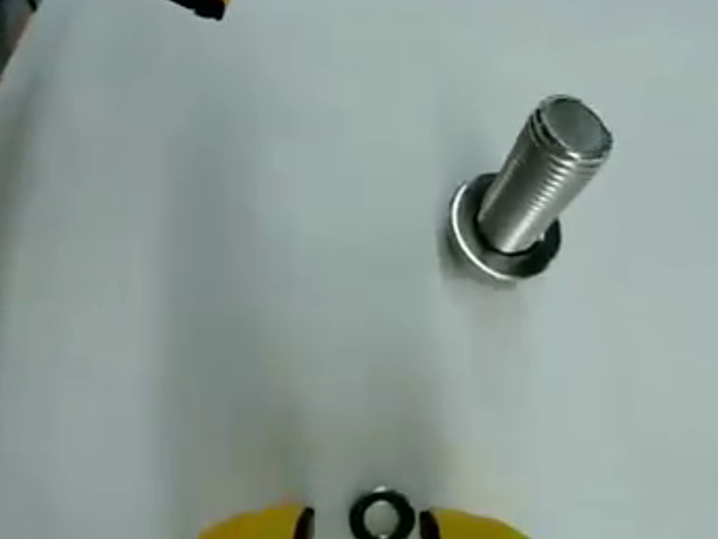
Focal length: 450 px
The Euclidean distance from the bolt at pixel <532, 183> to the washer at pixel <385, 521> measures 99 mm.
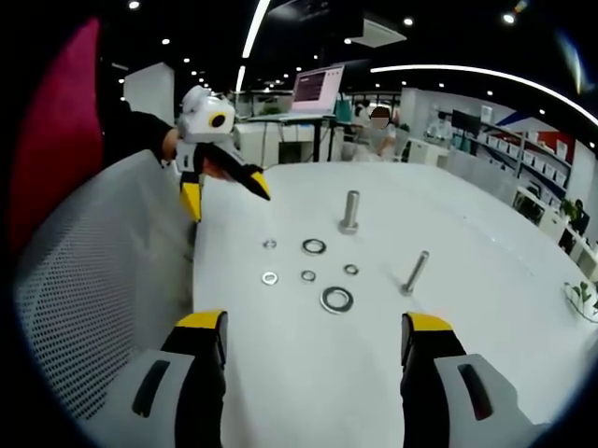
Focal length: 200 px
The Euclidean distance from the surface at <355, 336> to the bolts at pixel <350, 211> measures 184 mm.
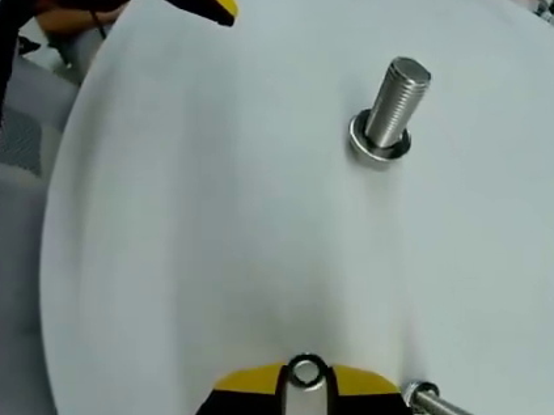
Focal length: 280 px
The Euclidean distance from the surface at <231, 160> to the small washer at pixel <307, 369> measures 120 mm.
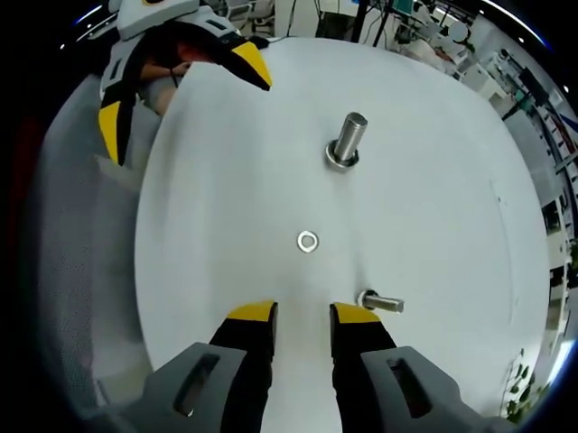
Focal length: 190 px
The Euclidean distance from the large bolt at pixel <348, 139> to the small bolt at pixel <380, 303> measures 136 mm.
